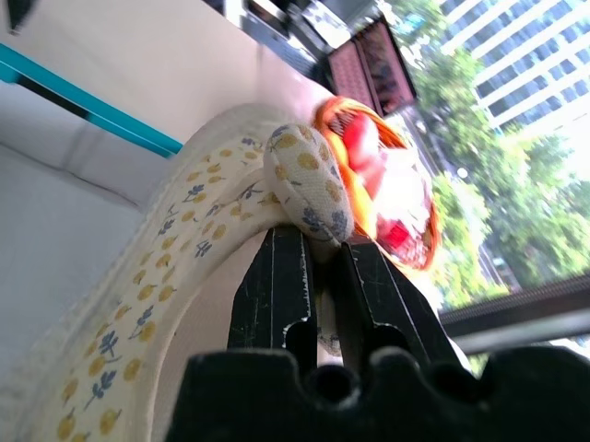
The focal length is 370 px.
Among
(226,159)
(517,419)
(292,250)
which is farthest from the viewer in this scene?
(226,159)

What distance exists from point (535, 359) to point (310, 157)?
0.184 ft

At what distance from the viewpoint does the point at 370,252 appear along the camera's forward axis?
7.7cm

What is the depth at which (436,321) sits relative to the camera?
6.5 cm

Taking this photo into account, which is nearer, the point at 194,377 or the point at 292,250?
the point at 194,377

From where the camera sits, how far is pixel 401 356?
60 millimetres

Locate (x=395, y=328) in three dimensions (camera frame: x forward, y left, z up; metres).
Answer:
(0.063, -0.018, -0.019)

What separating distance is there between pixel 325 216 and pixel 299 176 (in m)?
0.011

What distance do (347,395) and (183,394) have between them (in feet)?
0.082

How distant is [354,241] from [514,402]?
42 millimetres

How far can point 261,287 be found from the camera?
0.067 meters

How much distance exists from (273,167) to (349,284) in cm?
3.1

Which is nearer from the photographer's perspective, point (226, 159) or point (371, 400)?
point (371, 400)

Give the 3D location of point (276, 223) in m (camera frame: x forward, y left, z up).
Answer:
(0.087, 0.003, -0.001)

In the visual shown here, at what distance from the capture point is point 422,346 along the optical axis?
0.206 ft

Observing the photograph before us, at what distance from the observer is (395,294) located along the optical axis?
68 millimetres

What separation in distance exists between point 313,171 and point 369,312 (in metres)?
0.034

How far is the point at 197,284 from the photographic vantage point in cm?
9.8

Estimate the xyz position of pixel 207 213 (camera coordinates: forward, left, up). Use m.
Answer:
(0.119, 0.027, 0.002)

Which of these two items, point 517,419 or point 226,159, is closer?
point 517,419

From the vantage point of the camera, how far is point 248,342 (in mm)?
63

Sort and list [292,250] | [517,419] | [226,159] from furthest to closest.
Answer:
1. [226,159]
2. [292,250]
3. [517,419]

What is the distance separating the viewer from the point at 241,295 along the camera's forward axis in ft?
0.220
